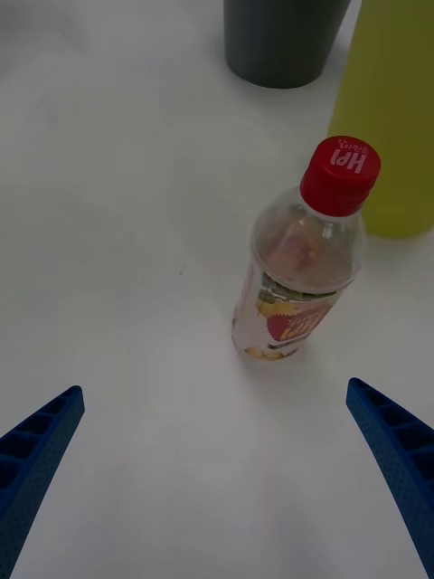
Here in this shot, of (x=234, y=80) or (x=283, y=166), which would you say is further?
(x=234, y=80)

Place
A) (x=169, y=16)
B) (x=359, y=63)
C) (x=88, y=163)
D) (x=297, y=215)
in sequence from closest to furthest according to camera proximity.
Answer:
(x=297, y=215), (x=359, y=63), (x=88, y=163), (x=169, y=16)

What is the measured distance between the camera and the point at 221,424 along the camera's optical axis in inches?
11.26

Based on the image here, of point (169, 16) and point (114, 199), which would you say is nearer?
point (114, 199)

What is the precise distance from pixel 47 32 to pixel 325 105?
0.432m

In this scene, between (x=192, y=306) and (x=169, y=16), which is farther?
(x=169, y=16)

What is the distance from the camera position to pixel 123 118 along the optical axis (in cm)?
45.5

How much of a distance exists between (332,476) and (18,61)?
2.067ft

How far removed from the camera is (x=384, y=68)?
10.35 inches

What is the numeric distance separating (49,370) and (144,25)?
574 mm

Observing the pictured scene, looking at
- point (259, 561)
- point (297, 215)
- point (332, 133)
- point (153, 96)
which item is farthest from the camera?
point (153, 96)

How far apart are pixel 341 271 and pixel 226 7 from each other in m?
0.462

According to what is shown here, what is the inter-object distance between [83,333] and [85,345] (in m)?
0.011

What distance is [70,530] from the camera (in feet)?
0.784

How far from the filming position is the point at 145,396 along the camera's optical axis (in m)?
0.289

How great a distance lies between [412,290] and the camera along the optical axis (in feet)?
1.169

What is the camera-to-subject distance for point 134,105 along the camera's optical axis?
1.546ft

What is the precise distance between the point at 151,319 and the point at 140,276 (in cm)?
4.7

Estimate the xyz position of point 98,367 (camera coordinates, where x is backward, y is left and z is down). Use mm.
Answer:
(-295, 96, 63)

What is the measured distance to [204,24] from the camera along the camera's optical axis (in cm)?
59.0

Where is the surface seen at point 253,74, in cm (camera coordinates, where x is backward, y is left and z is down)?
(-50.1, -5.7, -31.0)

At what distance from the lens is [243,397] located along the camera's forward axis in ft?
0.979

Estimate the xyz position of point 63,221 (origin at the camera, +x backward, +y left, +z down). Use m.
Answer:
(-0.363, 0.153, -0.073)
